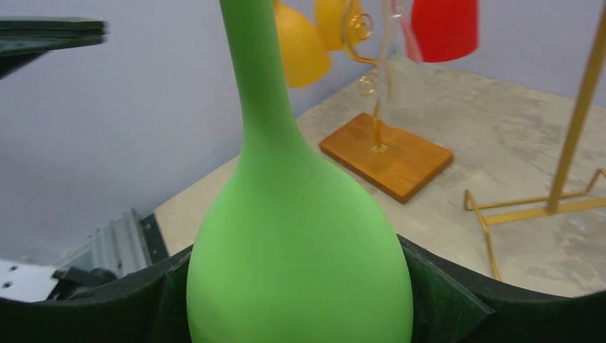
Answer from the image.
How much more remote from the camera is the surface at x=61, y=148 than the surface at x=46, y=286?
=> 20.4 centimetres
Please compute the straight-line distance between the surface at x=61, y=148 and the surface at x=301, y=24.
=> 45.5 centimetres
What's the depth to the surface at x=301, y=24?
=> 43.8 centimetres
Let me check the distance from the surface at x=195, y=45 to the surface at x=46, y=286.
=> 43.8 centimetres
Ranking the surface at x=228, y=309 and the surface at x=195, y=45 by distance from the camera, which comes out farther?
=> The surface at x=195, y=45
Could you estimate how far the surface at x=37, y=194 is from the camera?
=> 53.7 centimetres
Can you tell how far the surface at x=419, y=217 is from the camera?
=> 44.8 centimetres
